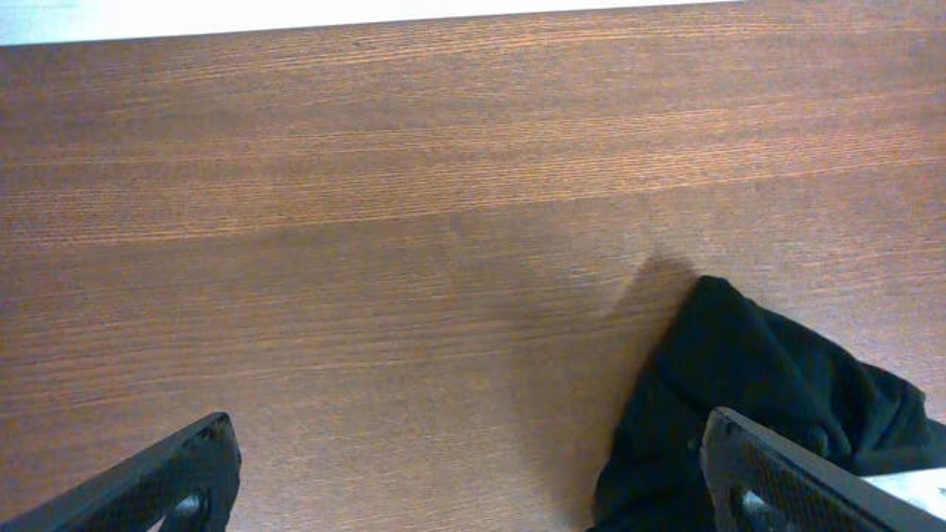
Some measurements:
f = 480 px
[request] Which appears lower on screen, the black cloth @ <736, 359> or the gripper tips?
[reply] the gripper tips
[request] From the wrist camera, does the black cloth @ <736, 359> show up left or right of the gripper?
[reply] right
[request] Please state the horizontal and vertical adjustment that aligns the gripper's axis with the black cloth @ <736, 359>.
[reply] 17.0 cm to the right; 11.8 cm down
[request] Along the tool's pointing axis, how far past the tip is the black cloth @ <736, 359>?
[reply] 18.1 cm
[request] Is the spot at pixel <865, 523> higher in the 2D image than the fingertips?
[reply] no
